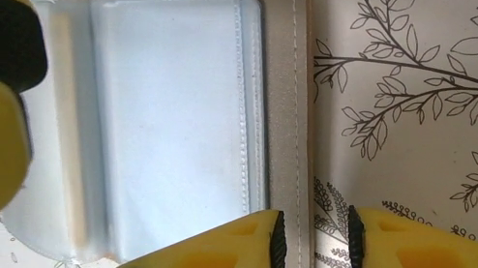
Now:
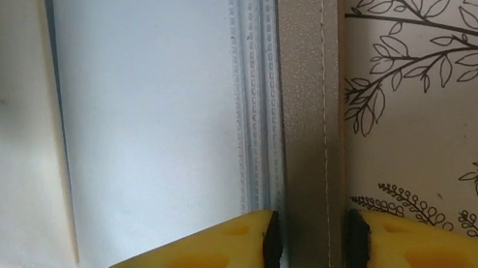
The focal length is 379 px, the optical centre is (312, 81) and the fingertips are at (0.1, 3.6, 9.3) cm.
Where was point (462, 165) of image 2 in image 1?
[452, 186]
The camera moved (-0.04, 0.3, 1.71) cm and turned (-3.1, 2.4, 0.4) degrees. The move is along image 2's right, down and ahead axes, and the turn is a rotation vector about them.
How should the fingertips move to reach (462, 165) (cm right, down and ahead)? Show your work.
Same point in image 1: (452, 186)
Lens distortion: small
With the camera's turn undone = (452, 186) rotated by (3.1, -2.4, -0.4) degrees = (433, 162)
Disparity in x = 433 - 462 = -29 px
Pixels from centre = 433 - 312 = 121 px
Depth = (focal length * move right - pixels from centre * move ahead) / disparity = (379 * (-0.04) - 121 * 1.71) / (-29) = (-15.16 - 206.91) / (-29) = -222.07 / (-29) = 7.7 cm
Right of the camera = (x - centre x) * depth / focal length = (462 - 312) * 7.7 / 379 = 3.0 cm
Down from the camera = (y - centre y) * depth / focal length = (165 - 81) * 7.7 / 379 = 1.7 cm
Offset = (right, down, depth) - fingertips = (3.0, 1.7, 7.7) - (0.1, 3.6, 9.3) = (2.9, -1.9, -1.6) cm
Between the fingers? no
